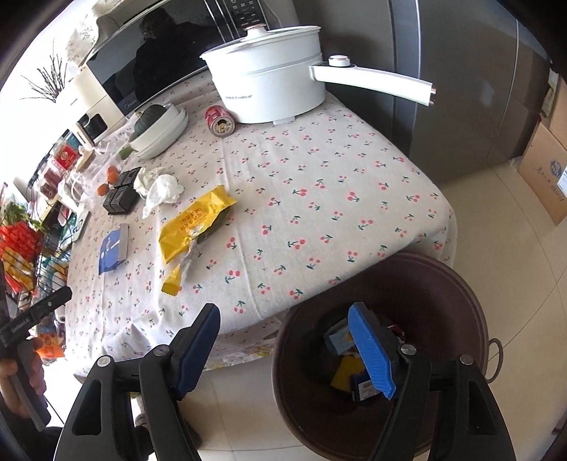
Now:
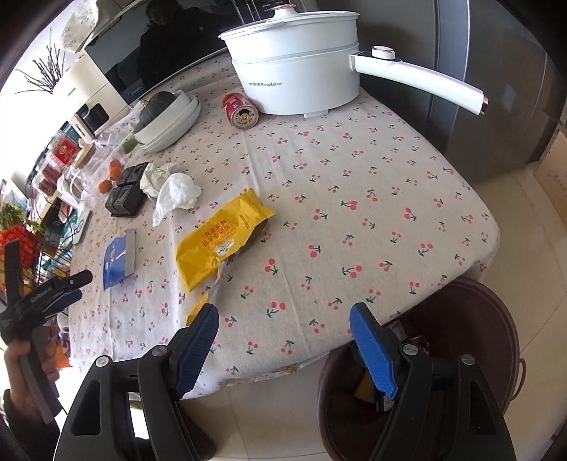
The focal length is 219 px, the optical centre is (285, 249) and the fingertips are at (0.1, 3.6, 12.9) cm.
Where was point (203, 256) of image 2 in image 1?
[180, 238]
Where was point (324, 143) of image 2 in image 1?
[286, 144]
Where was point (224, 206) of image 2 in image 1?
[199, 199]
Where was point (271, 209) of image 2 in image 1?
[235, 199]
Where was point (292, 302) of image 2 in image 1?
[245, 270]
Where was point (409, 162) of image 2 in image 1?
[359, 155]
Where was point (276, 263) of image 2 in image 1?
[235, 240]
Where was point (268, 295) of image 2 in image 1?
[227, 265]
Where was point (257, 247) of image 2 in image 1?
[222, 229]
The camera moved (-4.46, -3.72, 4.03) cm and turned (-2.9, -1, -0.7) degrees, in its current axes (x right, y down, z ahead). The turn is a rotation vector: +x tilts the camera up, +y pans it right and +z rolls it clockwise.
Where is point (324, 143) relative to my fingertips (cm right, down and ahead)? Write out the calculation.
Same point in image 1: (286, 144)
Lens distortion: too large to triangulate
Estimated depth: about 27.6 cm
Right of the camera: about 5.5 cm
Down from the camera: about -14.9 cm
From the fingertips = (right, down, depth) - fingertips = (5.5, -14.9, 27.6) - (0.1, 3.6, 12.9) = (5.4, -18.5, 14.7) cm
Would the fingertips close on that exact spot? no
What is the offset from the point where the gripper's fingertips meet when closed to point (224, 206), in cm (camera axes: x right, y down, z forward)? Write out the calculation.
Same point in image 1: (199, 199)
Lens distortion: too large to triangulate
Estimated depth: about 23.8 cm
Right of the camera: about -6.8 cm
Down from the camera: about -4.9 cm
From the fingertips = (right, down, depth) - fingertips = (-6.8, -4.9, 23.8) - (0.1, 3.6, 12.9) = (-6.9, -8.5, 10.9) cm
Would the fingertips close on that exact spot? no
